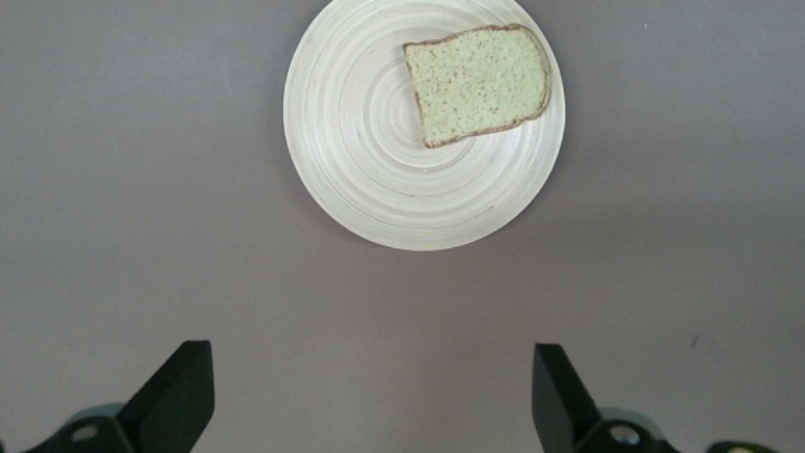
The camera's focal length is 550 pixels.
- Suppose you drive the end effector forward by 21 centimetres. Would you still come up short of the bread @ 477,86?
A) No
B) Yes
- B
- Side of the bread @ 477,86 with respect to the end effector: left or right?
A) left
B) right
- B
